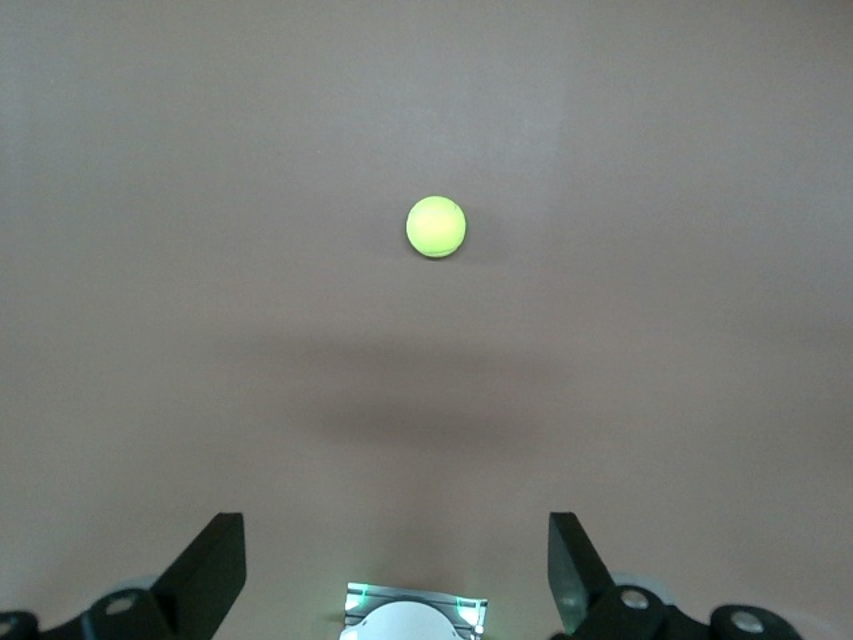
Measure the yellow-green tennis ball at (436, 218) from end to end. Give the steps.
True span ≈ 6.5 cm
Edge pixels: (436, 196), (436, 256)
Apparent span = 256 - 196 = 60 px
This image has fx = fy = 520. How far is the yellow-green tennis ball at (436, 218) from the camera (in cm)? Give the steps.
Distance from the camera = focal length × true span / apparent span = 520 × 6.5 / 60 = 56.3 cm
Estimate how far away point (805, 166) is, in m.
0.581
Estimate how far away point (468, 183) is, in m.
0.592
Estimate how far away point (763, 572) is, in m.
0.691
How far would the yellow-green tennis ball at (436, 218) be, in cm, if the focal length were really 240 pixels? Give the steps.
Distance from the camera = focal length × true span / apparent span = 240 × 6.5 / 60 = 26.0 cm
